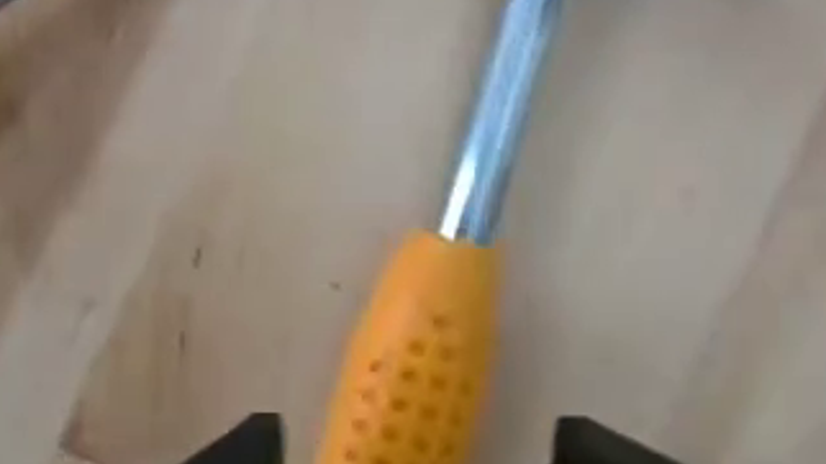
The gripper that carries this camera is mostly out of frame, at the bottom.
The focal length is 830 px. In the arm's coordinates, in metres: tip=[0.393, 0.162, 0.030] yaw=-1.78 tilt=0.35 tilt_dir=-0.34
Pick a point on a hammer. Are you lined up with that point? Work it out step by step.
Hammer: at (414, 393)
Where the gripper would land: (426, 442)
Error right in the image ≈ -0.001 m
Error up in the image ≈ 0.007 m
Image right, in the arm's axes = (cos(yaw), sin(yaw)) = (cos(-1.78), sin(-1.78)) = (-0.208, -0.978)
Image up, in the arm's axes = (-sin(yaw), cos(yaw)) = (0.978, -0.208)
Move = error right * image right + error up * image up = -0.001 * (-0.208, -0.978) + 0.007 * (0.978, -0.208) = (0.007, 0.000) m
Goal = tip + move = (0.393, 0.162) + (0.007, 0.000) = (0.400, 0.162) m
Distance to move = sqrt(0.007^2 + 0.000^2) = 0.007 m
Lined up (within 0.02 m)? 0.007 < 0.02, so yes
